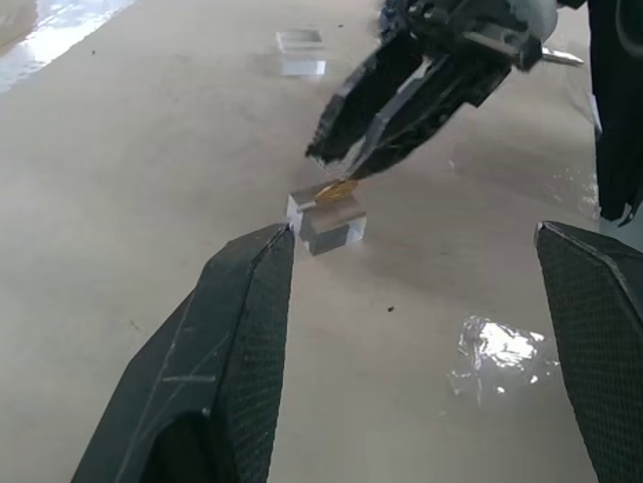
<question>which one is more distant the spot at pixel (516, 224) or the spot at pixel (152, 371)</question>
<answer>spot at pixel (516, 224)</answer>
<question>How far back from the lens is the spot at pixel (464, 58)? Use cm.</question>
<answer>22.1</answer>
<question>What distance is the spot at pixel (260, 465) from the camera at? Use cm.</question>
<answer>7.3</answer>
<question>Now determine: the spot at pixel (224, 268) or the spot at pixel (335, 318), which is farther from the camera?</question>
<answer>spot at pixel (335, 318)</answer>
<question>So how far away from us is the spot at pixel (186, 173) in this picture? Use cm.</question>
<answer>27.6</answer>
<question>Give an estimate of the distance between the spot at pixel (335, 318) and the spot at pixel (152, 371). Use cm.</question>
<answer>16.4</answer>
